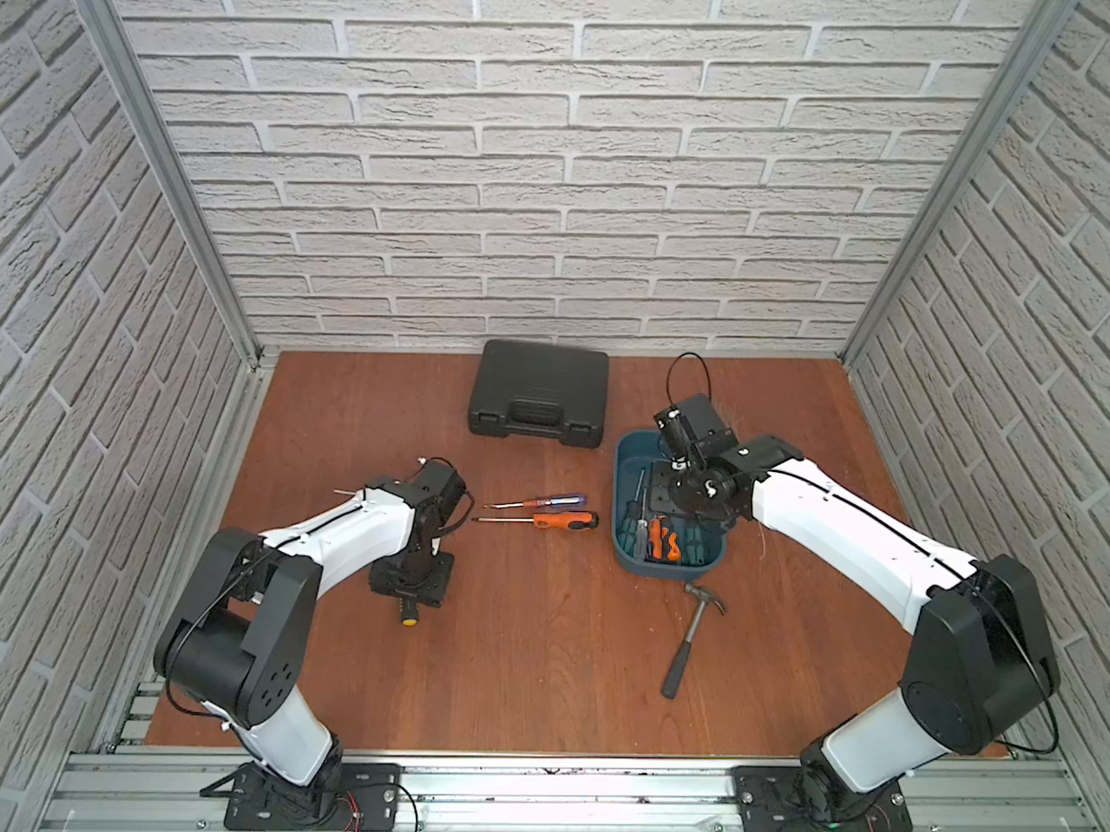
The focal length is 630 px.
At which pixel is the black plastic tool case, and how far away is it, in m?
(507, 372), 1.164 m
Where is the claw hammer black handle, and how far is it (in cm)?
(673, 682), 84.4 cm
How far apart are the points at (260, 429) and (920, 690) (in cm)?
101.8
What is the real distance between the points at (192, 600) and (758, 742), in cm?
70.1
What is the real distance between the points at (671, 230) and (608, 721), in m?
0.764
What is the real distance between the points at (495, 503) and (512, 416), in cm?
15.4
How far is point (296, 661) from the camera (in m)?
0.494
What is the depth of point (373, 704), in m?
0.828
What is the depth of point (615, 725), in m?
0.815
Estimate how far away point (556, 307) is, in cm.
119.4
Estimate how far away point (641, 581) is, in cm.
94.0
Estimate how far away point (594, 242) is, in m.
1.082
